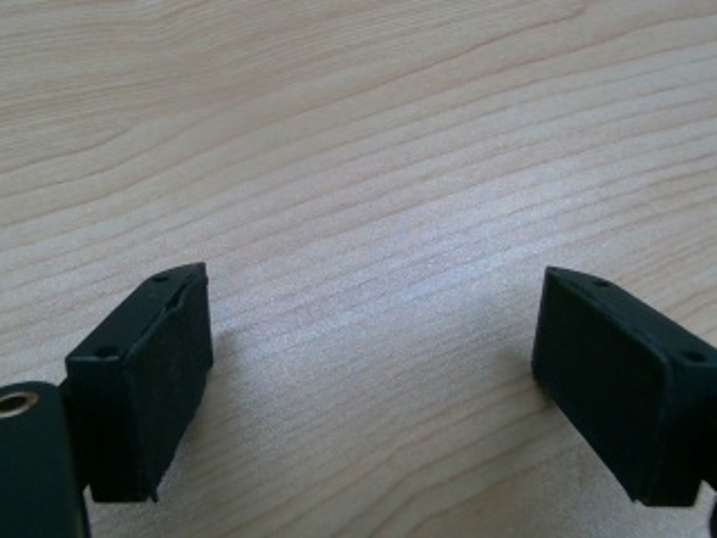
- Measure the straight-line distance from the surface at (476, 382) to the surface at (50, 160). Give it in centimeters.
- 12.4 centimeters.
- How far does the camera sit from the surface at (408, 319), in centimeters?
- 11.1 centimeters.
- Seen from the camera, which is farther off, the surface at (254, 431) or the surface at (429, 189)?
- The surface at (429, 189).
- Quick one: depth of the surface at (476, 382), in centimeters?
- 10.5 centimeters.
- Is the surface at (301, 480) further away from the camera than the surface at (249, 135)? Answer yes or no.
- No.
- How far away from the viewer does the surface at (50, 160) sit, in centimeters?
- 12.7 centimeters.
